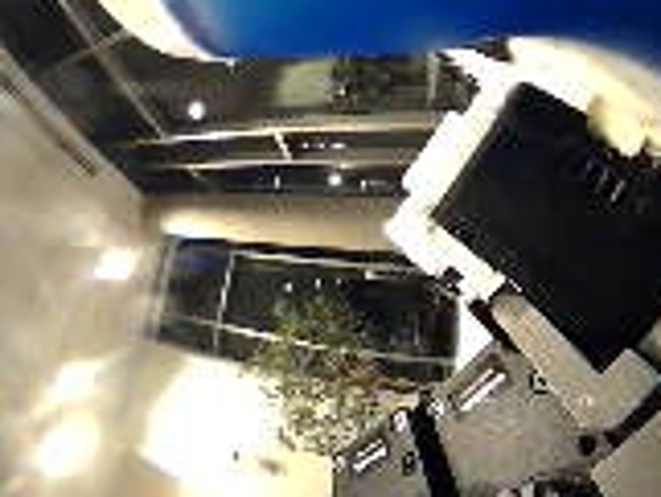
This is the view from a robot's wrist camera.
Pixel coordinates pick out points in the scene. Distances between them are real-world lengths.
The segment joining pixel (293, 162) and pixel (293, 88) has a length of 70cm.
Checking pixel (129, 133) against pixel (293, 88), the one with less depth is pixel (293, 88).
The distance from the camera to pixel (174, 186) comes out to 381cm.
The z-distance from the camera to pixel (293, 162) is 288cm.
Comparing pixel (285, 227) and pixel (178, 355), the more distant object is pixel (178, 355).
